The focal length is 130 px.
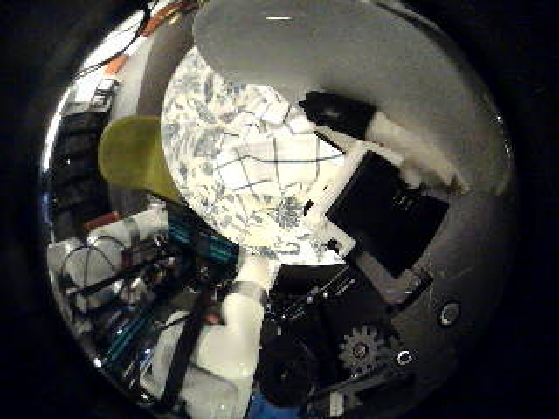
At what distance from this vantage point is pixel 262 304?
259 millimetres

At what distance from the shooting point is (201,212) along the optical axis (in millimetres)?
330

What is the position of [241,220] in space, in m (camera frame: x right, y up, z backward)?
(-0.091, -0.035, -0.322)

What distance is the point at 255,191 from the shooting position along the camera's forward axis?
10.11 inches

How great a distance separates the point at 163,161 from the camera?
2.222 feet

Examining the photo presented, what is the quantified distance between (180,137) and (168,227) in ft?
1.20

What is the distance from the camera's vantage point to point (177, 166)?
307 mm

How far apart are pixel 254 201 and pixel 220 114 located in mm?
229

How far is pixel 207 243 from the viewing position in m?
0.43

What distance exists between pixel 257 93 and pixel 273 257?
407 millimetres

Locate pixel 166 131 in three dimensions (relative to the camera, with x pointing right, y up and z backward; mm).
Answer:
(-335, 225, -285)

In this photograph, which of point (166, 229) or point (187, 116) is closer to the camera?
point (187, 116)

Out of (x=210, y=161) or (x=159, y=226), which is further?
(x=159, y=226)

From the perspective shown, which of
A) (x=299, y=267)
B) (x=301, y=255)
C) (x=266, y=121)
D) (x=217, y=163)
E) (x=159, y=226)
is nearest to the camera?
(x=266, y=121)

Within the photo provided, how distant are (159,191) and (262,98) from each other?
0.94m

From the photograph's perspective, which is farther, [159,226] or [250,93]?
[159,226]

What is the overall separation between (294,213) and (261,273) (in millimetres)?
186

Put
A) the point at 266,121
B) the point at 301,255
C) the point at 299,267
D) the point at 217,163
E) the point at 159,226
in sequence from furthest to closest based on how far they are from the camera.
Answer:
the point at 299,267 → the point at 159,226 → the point at 301,255 → the point at 217,163 → the point at 266,121

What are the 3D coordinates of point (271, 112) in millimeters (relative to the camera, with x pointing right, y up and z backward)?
(-12, 162, -198)

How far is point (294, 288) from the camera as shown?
1.37 metres

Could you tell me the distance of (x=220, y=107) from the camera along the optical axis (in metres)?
0.26

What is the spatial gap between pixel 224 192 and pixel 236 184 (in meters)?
0.07

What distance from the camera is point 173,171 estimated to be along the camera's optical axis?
31.2 centimetres
